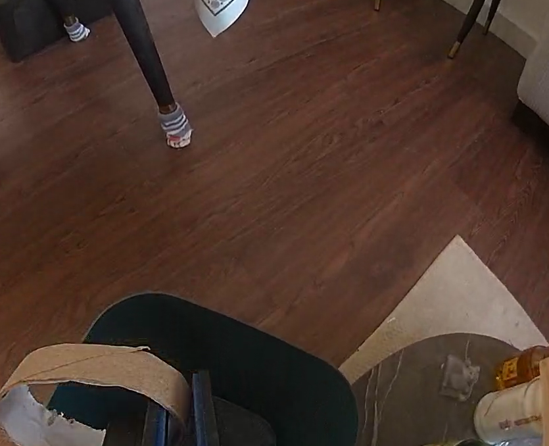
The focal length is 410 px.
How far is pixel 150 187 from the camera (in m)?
0.693

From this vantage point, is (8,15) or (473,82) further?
(473,82)

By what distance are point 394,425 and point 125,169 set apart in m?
0.611

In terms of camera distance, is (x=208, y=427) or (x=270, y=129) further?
(x=270, y=129)

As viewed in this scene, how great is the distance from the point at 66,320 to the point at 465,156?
88.9 centimetres

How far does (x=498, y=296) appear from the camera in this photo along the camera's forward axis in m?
0.676

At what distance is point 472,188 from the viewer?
81.2 cm

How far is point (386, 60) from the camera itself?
1.024m

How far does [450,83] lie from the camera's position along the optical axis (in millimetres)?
1024

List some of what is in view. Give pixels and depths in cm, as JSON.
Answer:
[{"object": "green bin", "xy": [279, 359], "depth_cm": 30.7}]

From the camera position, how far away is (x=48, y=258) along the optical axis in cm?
59.3

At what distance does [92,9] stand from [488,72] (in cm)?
120.8

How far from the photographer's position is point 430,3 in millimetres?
1347

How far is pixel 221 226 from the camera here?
66.9cm

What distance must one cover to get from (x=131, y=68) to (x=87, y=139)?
24.7 cm

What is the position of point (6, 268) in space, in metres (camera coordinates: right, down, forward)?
(-0.449, 0.068, 0.570)

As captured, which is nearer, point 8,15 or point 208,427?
point 208,427

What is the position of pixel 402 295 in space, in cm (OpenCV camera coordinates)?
(21.9, 11.3, 64.8)
